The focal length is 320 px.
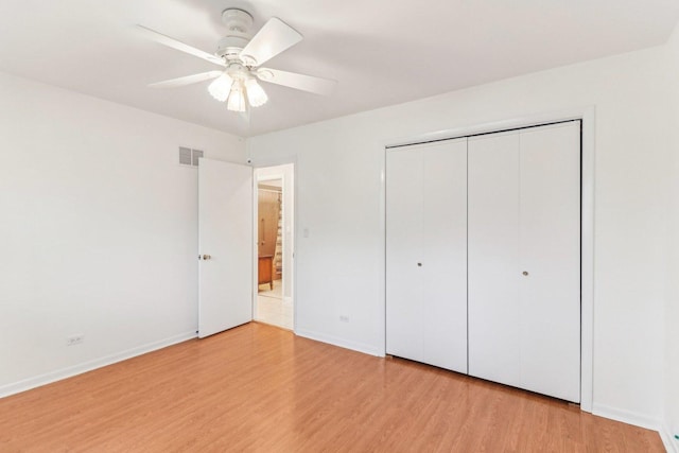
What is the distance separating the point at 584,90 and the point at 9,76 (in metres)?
4.22

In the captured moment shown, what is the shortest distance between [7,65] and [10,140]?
0.54 meters

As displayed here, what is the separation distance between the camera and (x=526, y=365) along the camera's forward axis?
2482mm

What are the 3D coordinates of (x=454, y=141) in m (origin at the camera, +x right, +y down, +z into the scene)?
(1.00, -0.74, 2.80)

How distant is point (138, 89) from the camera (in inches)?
107

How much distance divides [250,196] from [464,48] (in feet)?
10.0

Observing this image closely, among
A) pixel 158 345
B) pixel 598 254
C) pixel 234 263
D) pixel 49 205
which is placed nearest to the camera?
pixel 598 254

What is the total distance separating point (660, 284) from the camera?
2.03m

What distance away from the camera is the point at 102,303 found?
2.97 metres

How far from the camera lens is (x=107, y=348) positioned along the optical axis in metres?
2.99

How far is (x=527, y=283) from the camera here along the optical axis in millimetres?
2473

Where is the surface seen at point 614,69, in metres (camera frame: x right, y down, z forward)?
(1.85, -1.05, 2.16)

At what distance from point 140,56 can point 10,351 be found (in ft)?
7.94

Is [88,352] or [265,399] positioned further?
[88,352]

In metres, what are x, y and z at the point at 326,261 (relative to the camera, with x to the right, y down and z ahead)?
(-0.15, 0.39, 3.57)

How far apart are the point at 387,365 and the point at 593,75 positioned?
9.15 ft

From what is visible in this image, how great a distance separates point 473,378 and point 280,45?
2.85m

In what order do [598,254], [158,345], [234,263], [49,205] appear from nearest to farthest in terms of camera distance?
[598,254] → [49,205] → [158,345] → [234,263]

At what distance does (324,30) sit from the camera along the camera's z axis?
6.10 ft

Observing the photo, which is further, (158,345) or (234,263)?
(234,263)

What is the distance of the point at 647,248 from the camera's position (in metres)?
2.06

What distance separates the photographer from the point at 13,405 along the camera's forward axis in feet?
7.55
